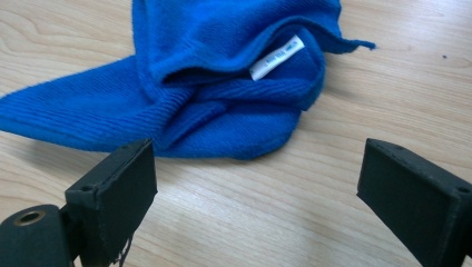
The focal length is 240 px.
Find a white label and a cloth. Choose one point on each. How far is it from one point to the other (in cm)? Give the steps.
White label: at (276, 56), depth ~ 14.2 cm
Cloth: at (223, 71), depth ~ 13.2 cm
Gap across the image ~ 3.3 cm
Depth gap = 14.2 - 13.2 = 1.0 cm
Total distance = sqrt(gap across the image**2 + depth gap**2) = sqrt(3.3**2 + 1.0**2) = 3.4 cm
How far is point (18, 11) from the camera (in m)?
0.218
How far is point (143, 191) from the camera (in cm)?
8.1
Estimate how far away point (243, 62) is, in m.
0.138
